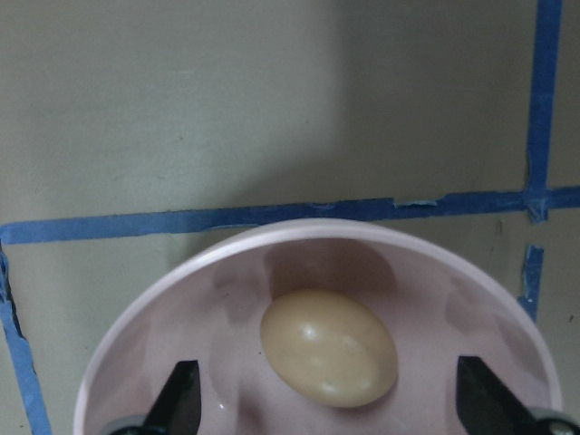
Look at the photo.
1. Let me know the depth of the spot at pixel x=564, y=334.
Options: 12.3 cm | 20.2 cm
20.2 cm
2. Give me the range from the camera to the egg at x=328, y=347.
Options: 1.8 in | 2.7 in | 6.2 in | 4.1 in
6.2 in
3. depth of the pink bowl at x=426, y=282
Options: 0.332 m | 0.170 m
0.170 m
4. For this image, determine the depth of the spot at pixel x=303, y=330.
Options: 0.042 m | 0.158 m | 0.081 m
0.158 m
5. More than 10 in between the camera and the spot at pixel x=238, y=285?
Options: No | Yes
No
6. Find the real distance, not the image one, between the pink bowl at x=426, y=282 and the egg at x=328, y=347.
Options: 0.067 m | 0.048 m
0.048 m
